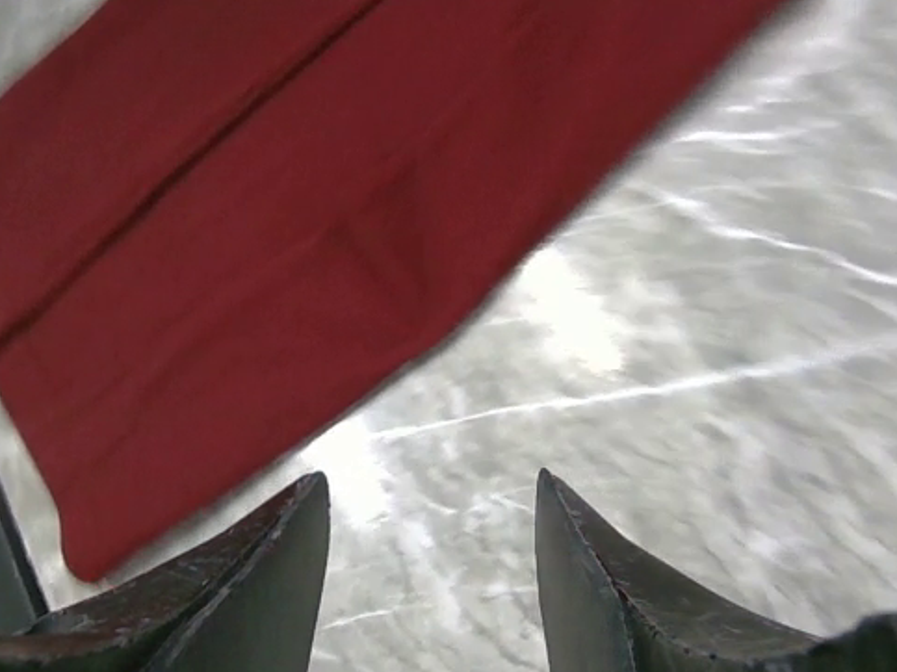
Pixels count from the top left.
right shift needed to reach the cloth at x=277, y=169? no
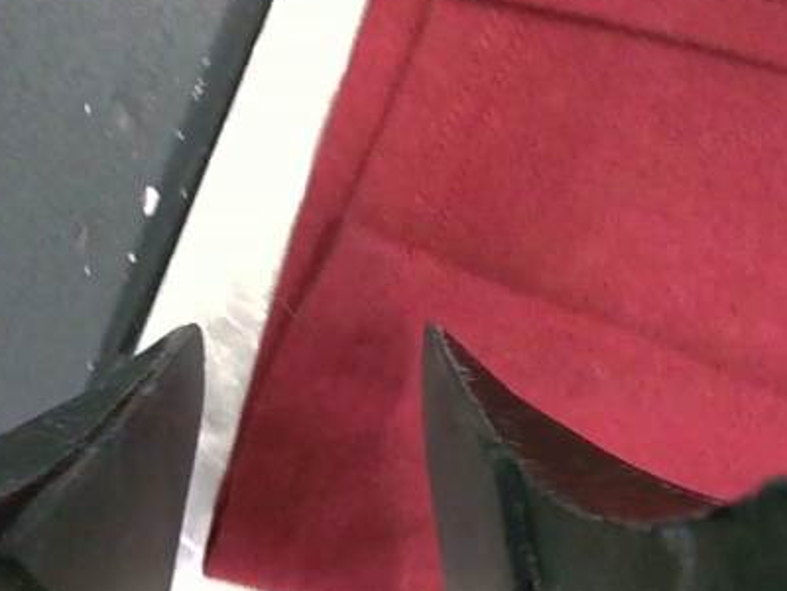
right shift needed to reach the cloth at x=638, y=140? yes
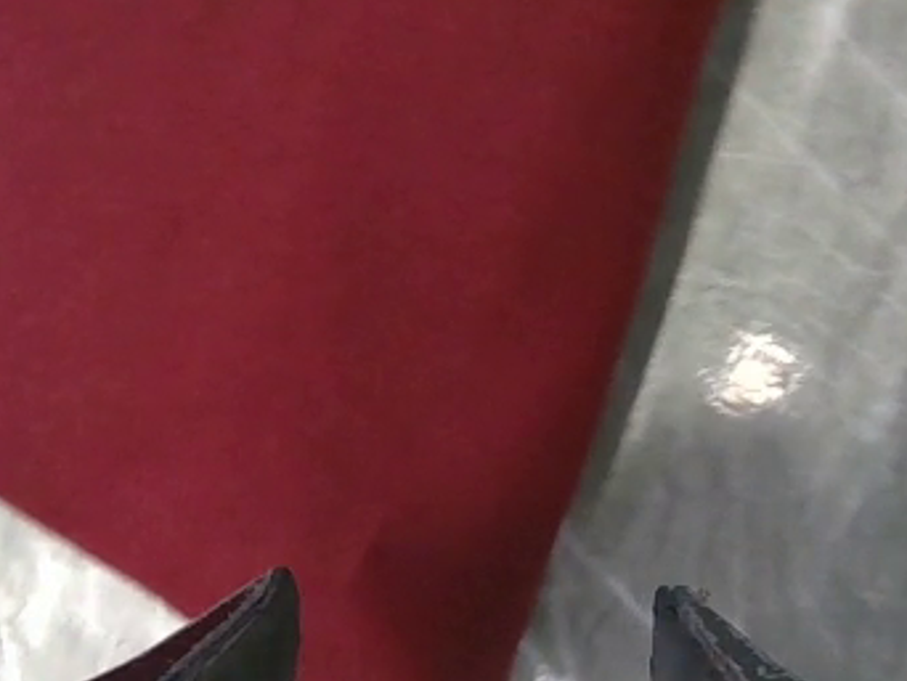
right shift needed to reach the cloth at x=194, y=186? no
